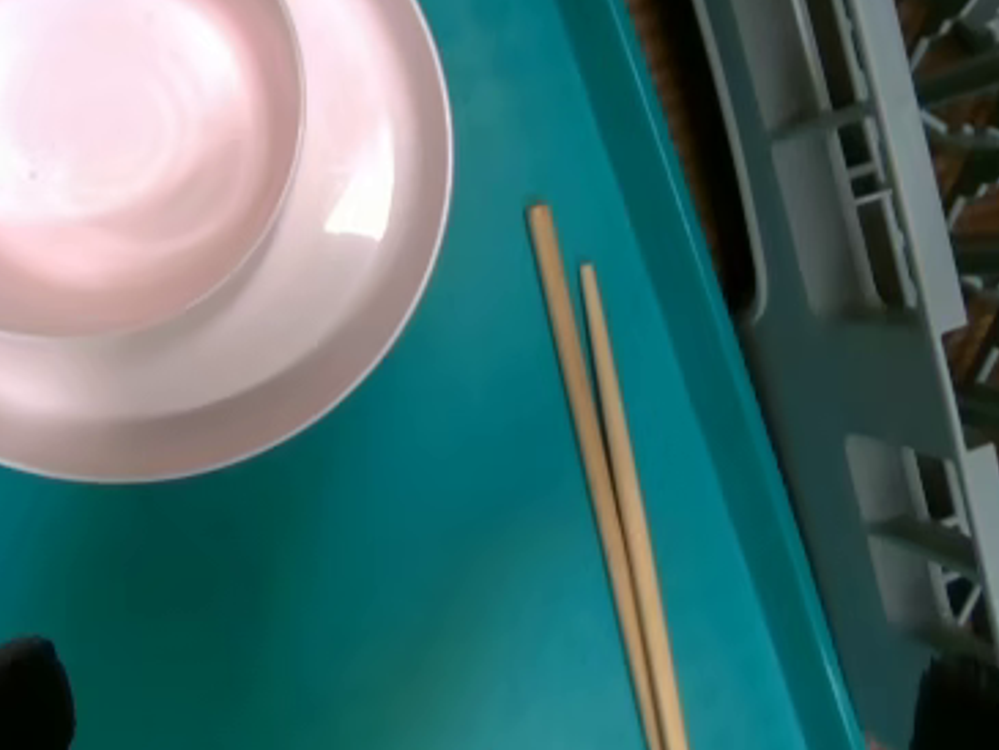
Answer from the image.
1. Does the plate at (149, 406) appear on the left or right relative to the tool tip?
left
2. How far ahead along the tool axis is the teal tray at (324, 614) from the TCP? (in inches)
6.0
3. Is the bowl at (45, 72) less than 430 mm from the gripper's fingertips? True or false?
true
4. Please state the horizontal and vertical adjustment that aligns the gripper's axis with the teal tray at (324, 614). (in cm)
left 5.5 / down 12.4
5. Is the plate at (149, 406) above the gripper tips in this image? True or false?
true
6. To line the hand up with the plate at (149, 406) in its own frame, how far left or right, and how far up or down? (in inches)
left 4.1 / down 2.1
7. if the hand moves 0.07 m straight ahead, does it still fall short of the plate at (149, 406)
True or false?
true
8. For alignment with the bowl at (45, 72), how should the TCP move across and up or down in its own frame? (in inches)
left 5.0 / up 1.5
